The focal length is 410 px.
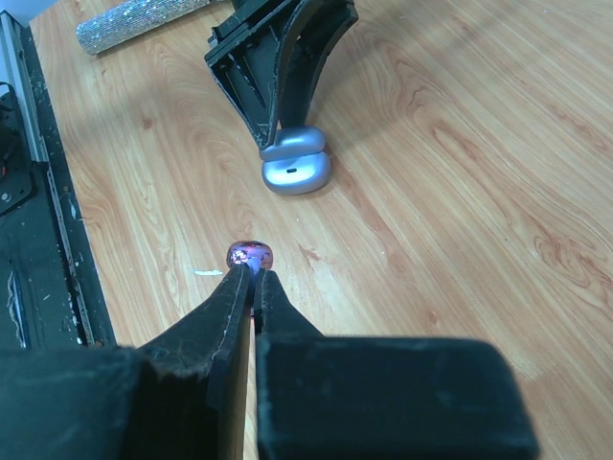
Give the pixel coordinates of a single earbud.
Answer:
(249,256)

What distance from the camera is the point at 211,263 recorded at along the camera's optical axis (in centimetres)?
38.6

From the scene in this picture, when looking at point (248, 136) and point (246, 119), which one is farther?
point (248, 136)

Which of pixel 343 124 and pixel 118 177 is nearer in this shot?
pixel 343 124

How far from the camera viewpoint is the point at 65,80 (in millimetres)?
541

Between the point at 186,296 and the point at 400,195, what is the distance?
216 mm

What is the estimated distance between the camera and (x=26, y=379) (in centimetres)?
3.0

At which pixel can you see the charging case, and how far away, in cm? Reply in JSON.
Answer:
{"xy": [296, 165], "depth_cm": 36.6}

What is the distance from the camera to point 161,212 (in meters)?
0.42

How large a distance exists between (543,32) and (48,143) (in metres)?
0.57

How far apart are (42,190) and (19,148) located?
8.3cm

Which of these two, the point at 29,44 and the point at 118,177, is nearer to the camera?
the point at 118,177

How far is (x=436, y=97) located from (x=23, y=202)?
48.2cm

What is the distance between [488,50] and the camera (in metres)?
0.39

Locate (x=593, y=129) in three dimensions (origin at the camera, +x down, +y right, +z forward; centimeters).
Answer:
(-7.9, 22.5, 34.2)

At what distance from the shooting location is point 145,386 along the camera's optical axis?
37 mm

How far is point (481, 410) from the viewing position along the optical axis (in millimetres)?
32

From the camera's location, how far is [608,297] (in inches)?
11.80

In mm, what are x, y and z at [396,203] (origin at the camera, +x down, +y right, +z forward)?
(-23, 76, 361)
